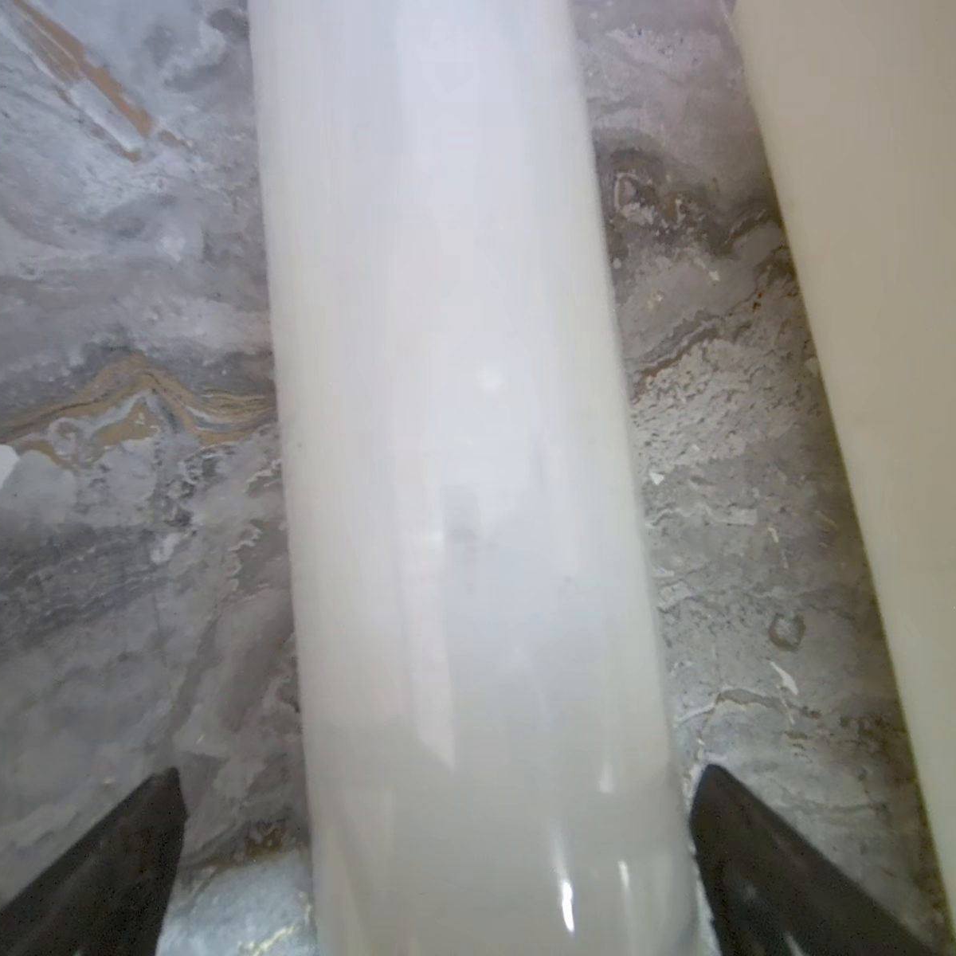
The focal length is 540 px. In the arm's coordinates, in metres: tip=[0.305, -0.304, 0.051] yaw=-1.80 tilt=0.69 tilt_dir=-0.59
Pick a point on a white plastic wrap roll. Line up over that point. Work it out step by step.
White plastic wrap roll: pixel (413, 150)
Spot straight below the gripper: (393, 737)
Gap right in the picture ≈ -0.009 m (as if seen from straight overhead; perspective puts the point's pixel right of the landing spot)
Gap up in the picture ≈ 0.107 m
Picture right, in the arm's axes = (cos(yaw), sin(yaw)) = (cos(-1.80), sin(-1.80)) = (-0.227, -0.974)
Picture up, in the arm's axes = (-sin(yaw), cos(yaw)) = (0.974, -0.227)
Move = gap right × picture right + gap up × picture up = -0.009 × (-0.227, -0.974) + 0.107 × (0.974, -0.227) = (0.106, -0.016) m
New position = tip + move = (0.305, -0.304) + (0.106, -0.016) = (0.411, -0.320) m
Length of the move = √(0.106² + (-0.016)²) = 0.107 m
Lined up already (within 0.02 m)? 0.107 ≥ 0.02, so no
